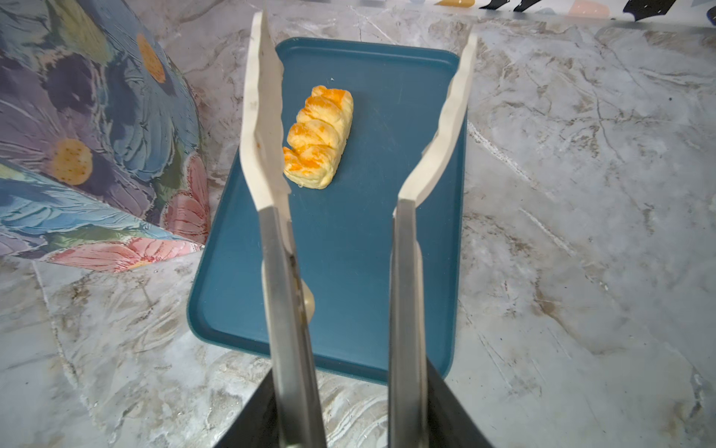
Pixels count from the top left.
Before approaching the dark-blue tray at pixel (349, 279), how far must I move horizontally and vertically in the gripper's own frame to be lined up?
0.1cm to the left, 8.2cm down
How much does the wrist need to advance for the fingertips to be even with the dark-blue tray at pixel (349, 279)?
15.0cm
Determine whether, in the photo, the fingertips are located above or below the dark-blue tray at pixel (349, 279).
below
